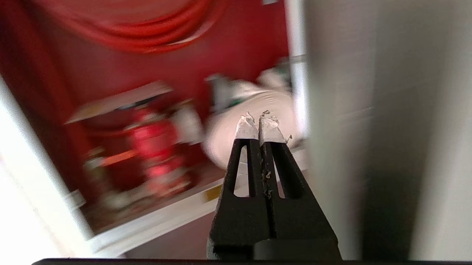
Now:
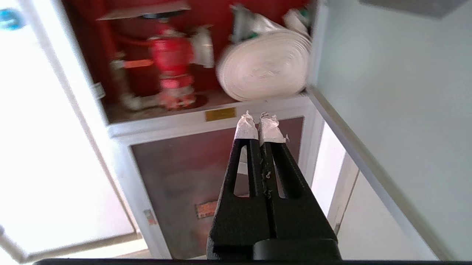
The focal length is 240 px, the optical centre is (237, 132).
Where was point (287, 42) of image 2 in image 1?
[271, 101]
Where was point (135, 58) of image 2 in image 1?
[115, 152]
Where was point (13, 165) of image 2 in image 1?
out of view
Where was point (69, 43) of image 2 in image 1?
[35, 156]
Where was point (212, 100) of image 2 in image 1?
[206, 176]
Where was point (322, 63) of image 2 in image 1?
[311, 114]
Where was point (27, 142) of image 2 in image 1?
out of view
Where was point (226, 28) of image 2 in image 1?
[205, 99]
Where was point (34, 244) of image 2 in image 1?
out of view
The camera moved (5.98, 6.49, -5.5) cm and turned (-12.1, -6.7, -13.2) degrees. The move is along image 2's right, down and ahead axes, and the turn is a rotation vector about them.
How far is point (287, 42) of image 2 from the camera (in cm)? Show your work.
Same point in image 1: (271, 101)
Lens distortion: small
Without the rotation = (271, 101) rotated by (12.1, 6.7, 13.2) degrees = (315, 59)
Parallax in x = 315 - 287 = 28 px
Pixels from centre = 315 - 237 = 78 px
Depth = (focal length × move right - pixels from centre × move ahead) / parallax = (240 × 5.98 - 78 × (-5.5)) / 28 = (1435.2 - (-429)) / 28 = 1864.2 / 28 = 66.6 cm
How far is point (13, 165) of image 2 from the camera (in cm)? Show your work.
Same point in image 1: out of view, so can't triangulate
Depth by eye ≈ 87.9 cm
